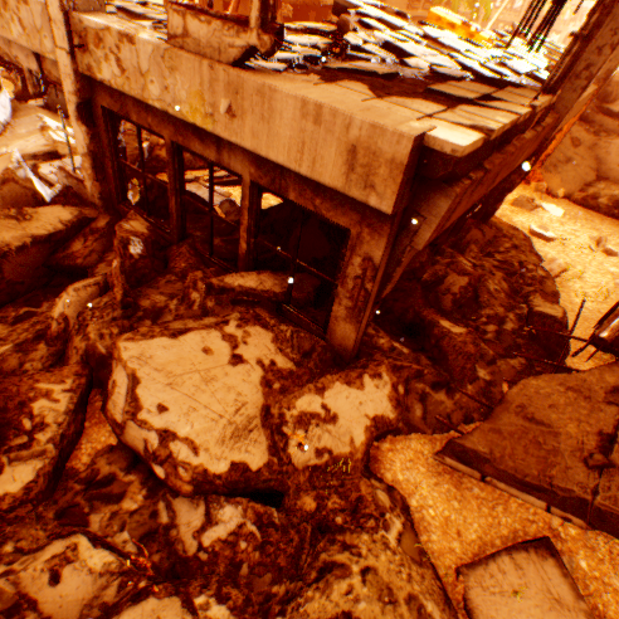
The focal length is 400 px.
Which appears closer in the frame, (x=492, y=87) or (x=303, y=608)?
(x=303, y=608)

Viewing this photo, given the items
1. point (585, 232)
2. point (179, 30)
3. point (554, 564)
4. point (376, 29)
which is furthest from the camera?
point (585, 232)

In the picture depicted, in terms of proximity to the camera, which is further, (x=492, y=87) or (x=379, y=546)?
(x=492, y=87)

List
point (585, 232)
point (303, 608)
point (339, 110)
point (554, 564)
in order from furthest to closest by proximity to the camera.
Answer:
1. point (585, 232)
2. point (554, 564)
3. point (339, 110)
4. point (303, 608)

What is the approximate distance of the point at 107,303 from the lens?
5.01 meters

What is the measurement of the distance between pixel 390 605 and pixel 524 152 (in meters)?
5.82

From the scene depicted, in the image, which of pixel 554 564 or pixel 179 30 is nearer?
pixel 554 564

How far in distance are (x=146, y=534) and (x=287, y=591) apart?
1.29m

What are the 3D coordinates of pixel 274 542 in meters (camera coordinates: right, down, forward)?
(-0.29, 1.91, 3.40)

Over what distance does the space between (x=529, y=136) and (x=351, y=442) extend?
14.8 ft

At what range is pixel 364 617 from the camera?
283 cm

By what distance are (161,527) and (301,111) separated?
152 inches

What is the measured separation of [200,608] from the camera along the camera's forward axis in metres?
2.98

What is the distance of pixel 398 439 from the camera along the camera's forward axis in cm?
467

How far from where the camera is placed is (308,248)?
19.5 ft

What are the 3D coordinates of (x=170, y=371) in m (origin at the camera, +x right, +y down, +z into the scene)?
(-1.38, 0.61, 4.01)

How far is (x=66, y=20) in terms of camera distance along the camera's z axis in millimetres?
4826

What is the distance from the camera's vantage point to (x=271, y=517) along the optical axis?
11.4 feet

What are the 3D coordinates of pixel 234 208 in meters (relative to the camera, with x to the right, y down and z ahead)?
(-1.45, -1.98, 7.71)

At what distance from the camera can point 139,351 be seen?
399 centimetres

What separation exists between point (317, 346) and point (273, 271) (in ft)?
3.88

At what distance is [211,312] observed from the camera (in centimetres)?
479

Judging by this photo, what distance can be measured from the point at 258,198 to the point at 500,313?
163 inches
